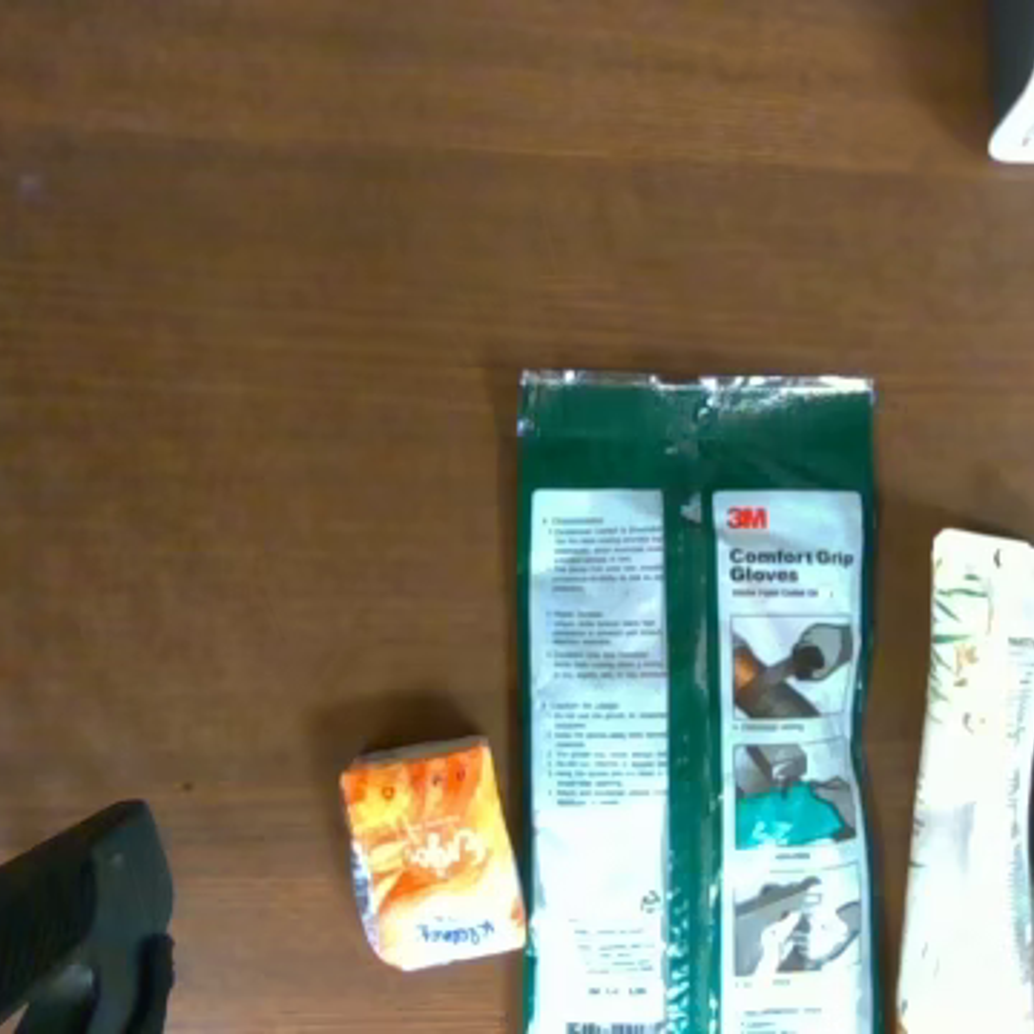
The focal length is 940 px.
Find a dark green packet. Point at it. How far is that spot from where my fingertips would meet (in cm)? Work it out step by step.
Where the fingertips would meet: at (625, 849), depth ≈ 9.5 cm
Dark green packet: at (693, 483), depth ≈ 36.5 cm
Forward = object depth − fingertip depth = 36.5 − 9.5 = 27.0 cm
Right of the fingertips ≈ 2.4 cm
Down from the fingertips ≈ -4.7 cm
Distance = √(forward² + right² + down²) = √(27.0² + 2.4² + (-4.7)²) = 27.5 cm
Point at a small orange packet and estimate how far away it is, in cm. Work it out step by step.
Location: (438, 886)
Edges: (410, 747), (451, 961)
Size in the image = √((451 − 410)² + (961 − 747)²) = 218 px
Physical size ≈ 7.7 cm
Distance = focal length × physical size / size in the image = 940 × 7.7 / 218 = 33.2 cm
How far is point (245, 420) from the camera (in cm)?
35.6
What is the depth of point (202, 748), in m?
0.35
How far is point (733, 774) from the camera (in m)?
0.35
